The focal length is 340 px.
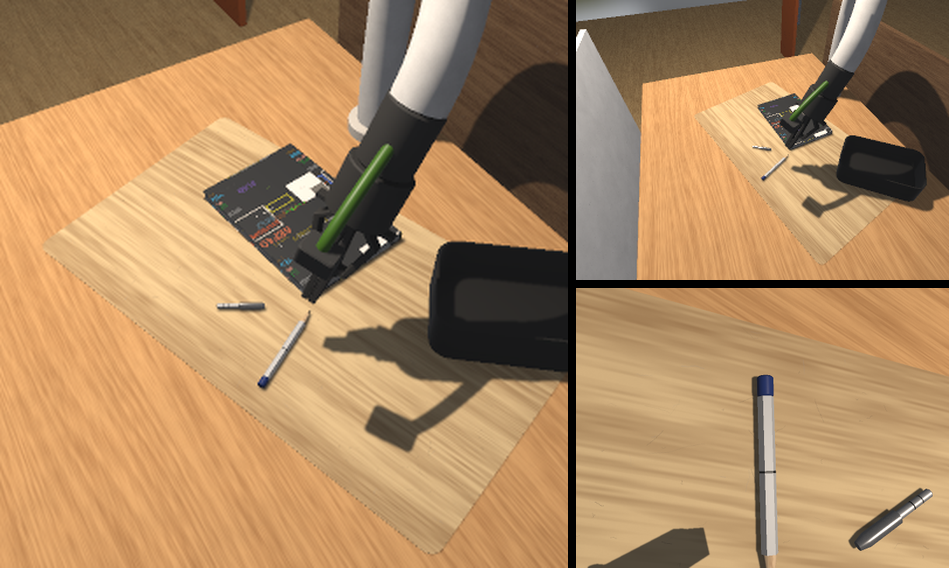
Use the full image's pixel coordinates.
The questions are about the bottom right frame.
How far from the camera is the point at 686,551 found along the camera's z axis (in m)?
0.194

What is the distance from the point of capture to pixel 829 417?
21.9cm

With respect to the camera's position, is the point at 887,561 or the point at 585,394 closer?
the point at 585,394

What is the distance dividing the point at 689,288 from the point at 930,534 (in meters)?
0.226

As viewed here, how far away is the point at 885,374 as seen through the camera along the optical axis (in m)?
0.231

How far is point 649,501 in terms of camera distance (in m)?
0.193

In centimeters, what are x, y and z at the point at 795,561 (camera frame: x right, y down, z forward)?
(2.0, 8.2, 20.5)

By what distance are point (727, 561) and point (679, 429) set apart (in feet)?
0.270

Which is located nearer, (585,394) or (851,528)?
(585,394)

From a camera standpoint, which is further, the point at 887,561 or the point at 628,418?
the point at 887,561

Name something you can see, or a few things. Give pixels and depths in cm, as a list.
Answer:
- pencil [767,471]: 19.8 cm
- plug [890,521]: 21.0 cm

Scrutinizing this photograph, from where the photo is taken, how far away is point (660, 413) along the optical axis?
0.653ft

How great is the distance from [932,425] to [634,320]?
0.681 ft

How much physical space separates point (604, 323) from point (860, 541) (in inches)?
7.86

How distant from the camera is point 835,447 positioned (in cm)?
21.8

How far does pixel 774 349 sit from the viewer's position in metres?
0.217

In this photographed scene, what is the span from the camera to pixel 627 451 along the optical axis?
0.193 metres

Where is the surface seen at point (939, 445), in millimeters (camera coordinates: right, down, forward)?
(126, 12, 234)
